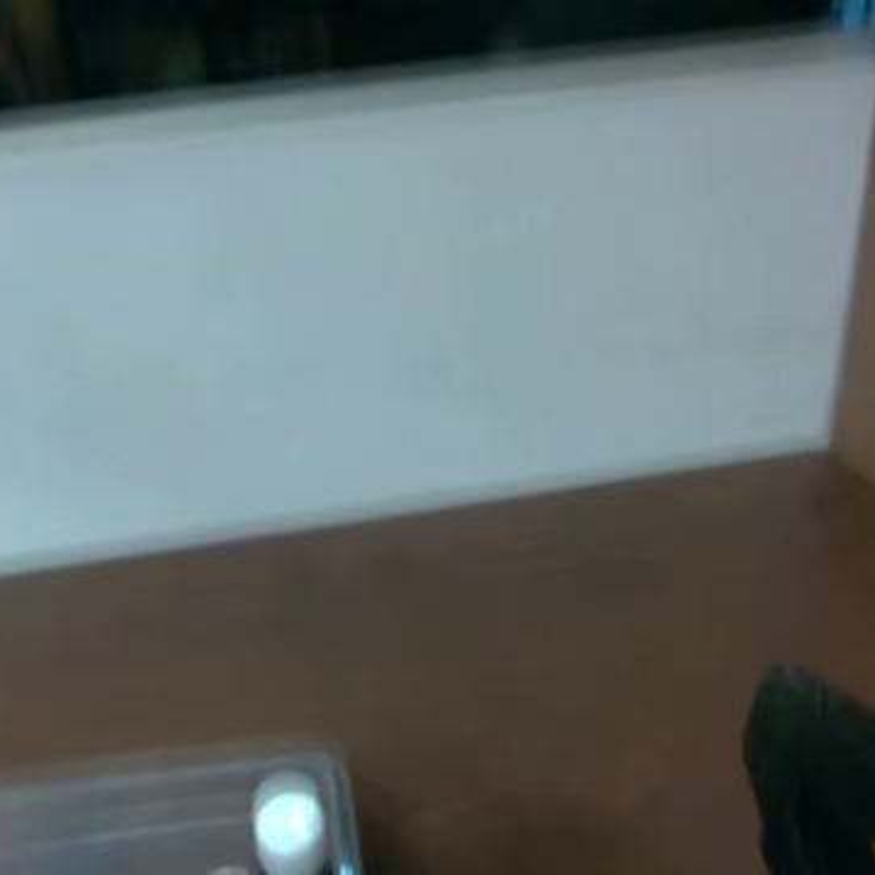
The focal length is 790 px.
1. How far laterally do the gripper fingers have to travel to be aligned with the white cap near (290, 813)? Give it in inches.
Left 1.1in.
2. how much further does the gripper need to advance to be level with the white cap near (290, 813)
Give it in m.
Approx. 0.159m.
